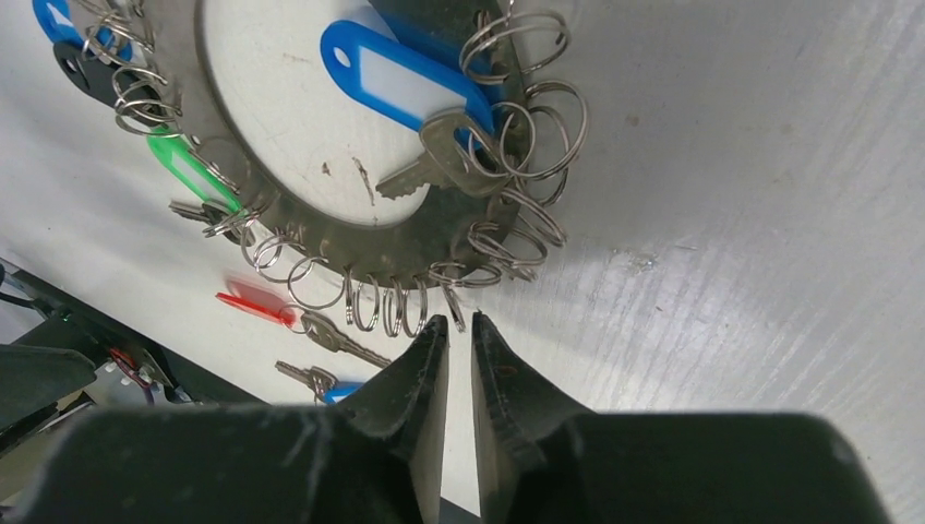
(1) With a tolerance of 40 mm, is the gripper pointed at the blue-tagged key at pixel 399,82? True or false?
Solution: False.
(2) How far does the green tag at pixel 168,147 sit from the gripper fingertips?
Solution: 146 mm.
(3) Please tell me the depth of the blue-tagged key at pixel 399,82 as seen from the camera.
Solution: 119 mm.
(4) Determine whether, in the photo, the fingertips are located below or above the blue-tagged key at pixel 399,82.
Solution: Below.
